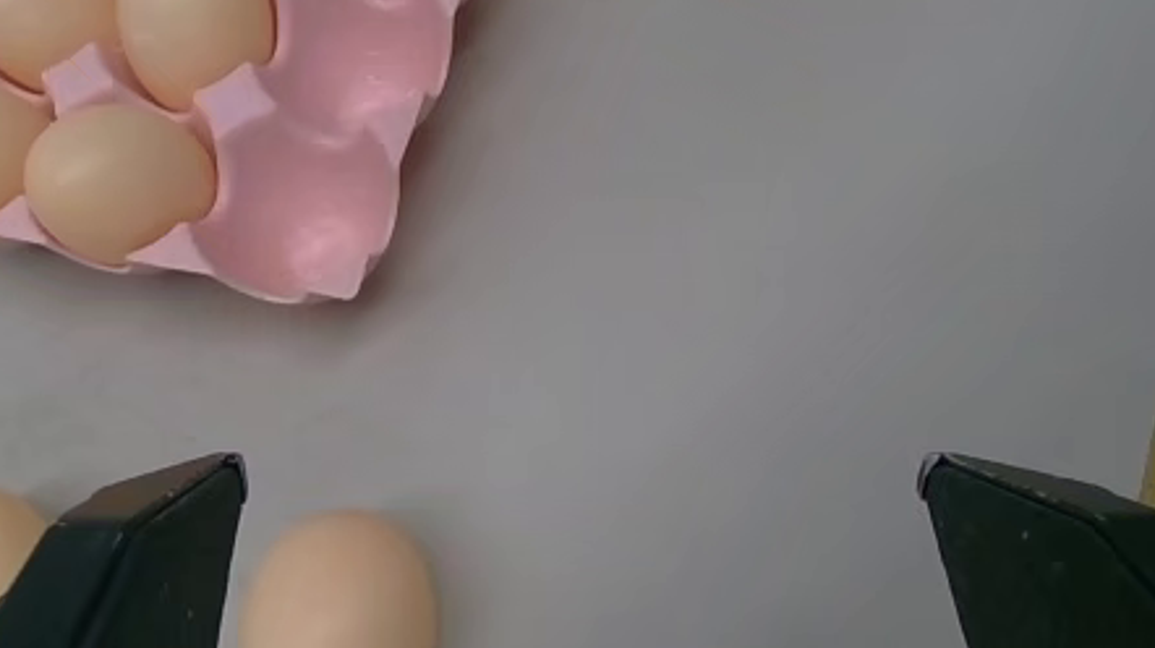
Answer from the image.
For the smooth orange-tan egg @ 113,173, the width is 0.040 m.
